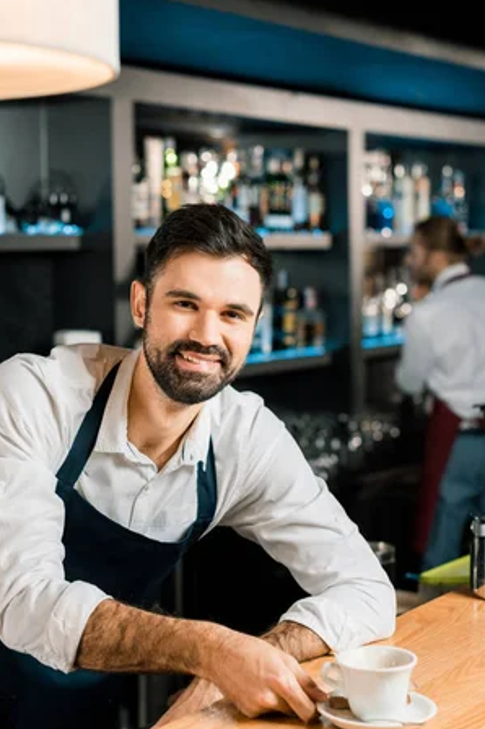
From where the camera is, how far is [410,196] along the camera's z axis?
629 centimetres

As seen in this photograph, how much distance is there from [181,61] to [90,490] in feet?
8.55

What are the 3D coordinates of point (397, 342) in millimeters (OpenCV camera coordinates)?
(742, -105, 6066)

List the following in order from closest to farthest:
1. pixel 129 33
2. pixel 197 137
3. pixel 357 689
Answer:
pixel 357 689 → pixel 129 33 → pixel 197 137

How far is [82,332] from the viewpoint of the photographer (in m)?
4.01

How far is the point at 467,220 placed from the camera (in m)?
6.80

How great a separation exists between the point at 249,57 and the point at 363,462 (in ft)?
6.02

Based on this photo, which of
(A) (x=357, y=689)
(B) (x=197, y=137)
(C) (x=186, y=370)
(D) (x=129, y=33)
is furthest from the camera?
(B) (x=197, y=137)

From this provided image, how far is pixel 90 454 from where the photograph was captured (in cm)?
226

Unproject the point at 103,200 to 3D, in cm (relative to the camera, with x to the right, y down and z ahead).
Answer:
(-44, -52, 403)

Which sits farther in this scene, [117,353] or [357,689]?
[117,353]

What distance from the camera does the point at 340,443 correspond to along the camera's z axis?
5.14 meters

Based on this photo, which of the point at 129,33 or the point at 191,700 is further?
the point at 129,33

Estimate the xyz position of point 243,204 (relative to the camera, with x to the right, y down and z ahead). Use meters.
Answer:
(0.00, -0.64, 5.06)

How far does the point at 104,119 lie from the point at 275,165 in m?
1.48

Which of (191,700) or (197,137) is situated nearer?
(191,700)

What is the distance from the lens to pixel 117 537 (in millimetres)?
2311

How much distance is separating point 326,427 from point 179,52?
163cm

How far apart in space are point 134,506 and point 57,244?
180 centimetres

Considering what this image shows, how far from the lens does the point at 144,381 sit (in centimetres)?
231

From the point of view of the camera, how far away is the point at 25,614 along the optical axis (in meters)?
1.94

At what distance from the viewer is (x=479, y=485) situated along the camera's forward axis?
5.35 metres

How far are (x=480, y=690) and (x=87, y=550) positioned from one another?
0.76m
